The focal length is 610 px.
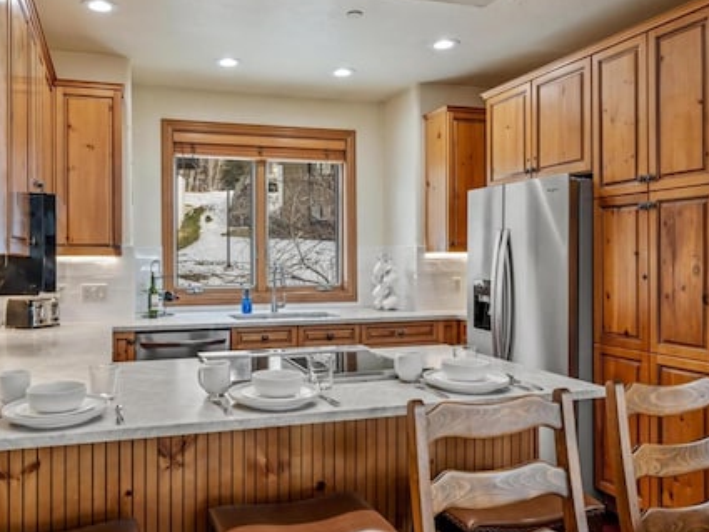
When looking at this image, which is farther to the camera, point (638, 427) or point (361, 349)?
point (638, 427)

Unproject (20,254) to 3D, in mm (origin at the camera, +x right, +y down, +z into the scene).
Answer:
(-1274, -44, 2200)

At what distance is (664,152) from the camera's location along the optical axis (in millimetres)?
2927

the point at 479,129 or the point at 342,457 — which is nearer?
the point at 342,457

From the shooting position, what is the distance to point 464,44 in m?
3.84

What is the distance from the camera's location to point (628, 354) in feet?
10.3

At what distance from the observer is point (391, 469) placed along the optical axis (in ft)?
6.57

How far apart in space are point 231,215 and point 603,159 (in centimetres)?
272

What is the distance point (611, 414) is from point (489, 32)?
2.76 meters

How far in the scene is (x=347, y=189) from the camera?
5106 mm

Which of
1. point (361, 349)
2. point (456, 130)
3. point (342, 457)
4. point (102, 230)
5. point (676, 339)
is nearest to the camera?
point (342, 457)

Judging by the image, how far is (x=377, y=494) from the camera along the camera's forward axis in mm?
1981

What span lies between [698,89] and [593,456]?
1822 millimetres

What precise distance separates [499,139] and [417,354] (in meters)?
2.36

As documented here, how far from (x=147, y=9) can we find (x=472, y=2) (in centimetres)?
166

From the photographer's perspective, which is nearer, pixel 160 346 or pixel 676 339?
pixel 676 339

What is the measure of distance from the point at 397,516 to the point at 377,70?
3.14 m

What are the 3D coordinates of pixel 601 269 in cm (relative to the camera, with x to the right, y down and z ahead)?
(125, 1, 329)

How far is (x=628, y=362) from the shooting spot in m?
3.13

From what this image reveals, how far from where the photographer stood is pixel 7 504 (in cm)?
155

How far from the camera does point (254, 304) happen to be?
15.7 ft

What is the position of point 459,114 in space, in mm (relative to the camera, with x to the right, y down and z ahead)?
(743, -1094, 4469)

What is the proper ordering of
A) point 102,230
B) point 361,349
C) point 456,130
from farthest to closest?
point 456,130 > point 102,230 > point 361,349
